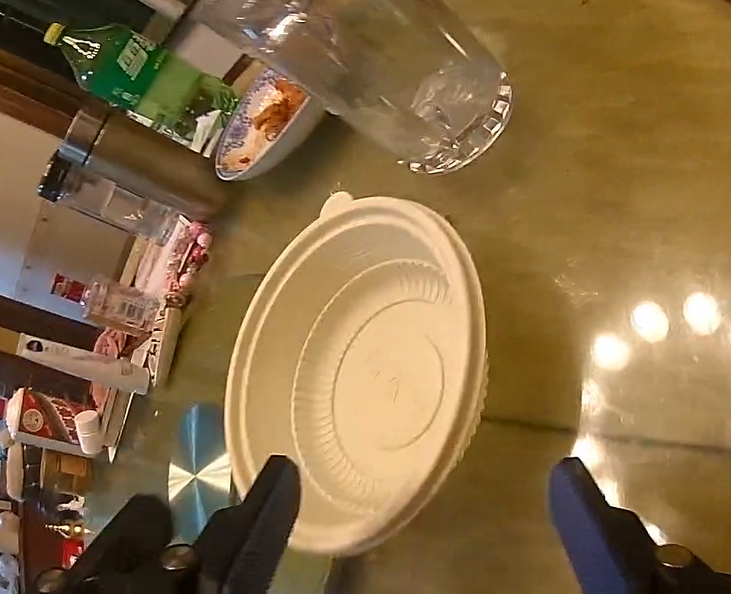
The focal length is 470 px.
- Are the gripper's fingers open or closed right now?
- Open
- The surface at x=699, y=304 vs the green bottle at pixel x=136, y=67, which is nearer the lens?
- The surface at x=699, y=304 is nearer the lens.
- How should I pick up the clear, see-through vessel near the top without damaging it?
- Grip it gently but securely around its sides and keep it from knocking against anything nearby.
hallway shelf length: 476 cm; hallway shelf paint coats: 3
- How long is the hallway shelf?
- 476 cm
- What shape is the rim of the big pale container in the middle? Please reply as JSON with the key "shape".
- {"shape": "round"}
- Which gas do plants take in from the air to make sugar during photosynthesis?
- Carbon dioxide
